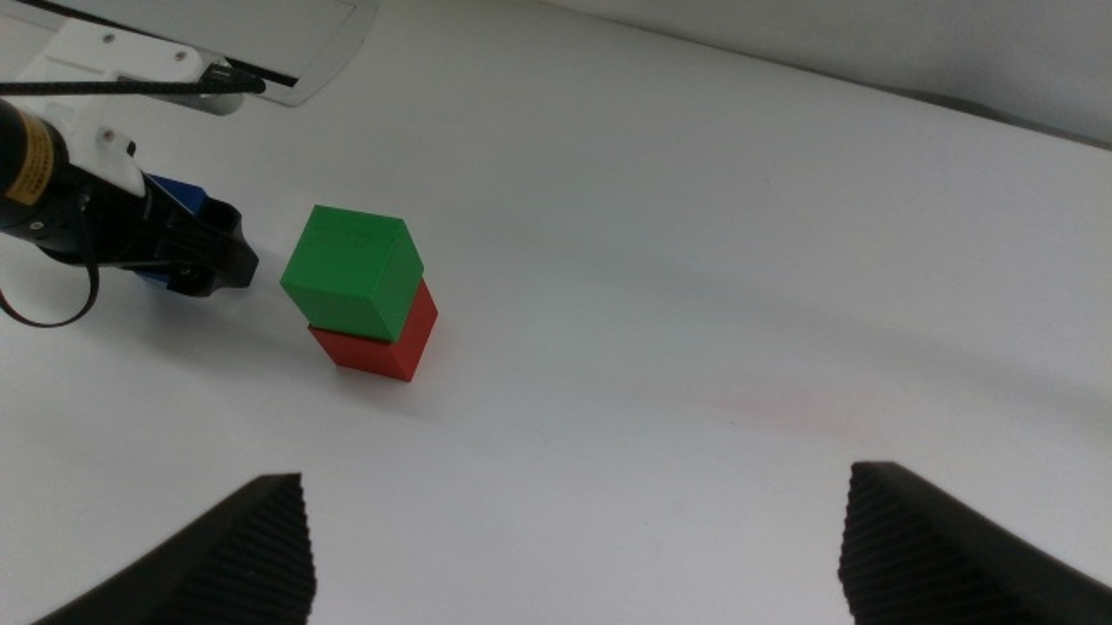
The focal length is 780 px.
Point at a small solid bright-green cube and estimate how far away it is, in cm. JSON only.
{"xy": [353, 269], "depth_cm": 40.4}
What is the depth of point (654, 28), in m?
0.60
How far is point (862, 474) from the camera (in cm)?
11.2
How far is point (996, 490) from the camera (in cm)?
41.5
